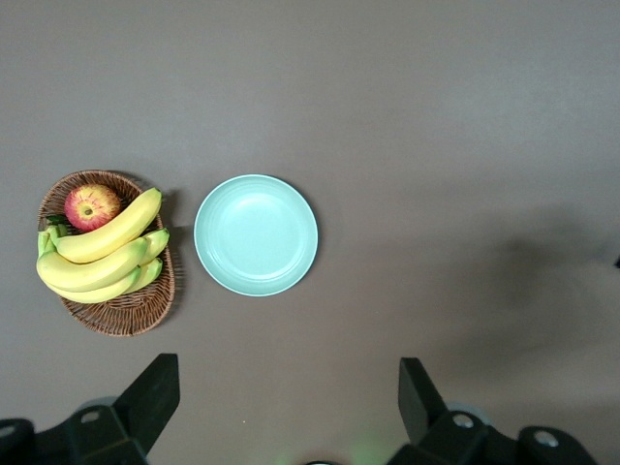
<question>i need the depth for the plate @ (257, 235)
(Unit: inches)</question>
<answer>About 24.4in</answer>
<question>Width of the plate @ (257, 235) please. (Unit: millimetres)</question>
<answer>About 199mm</answer>
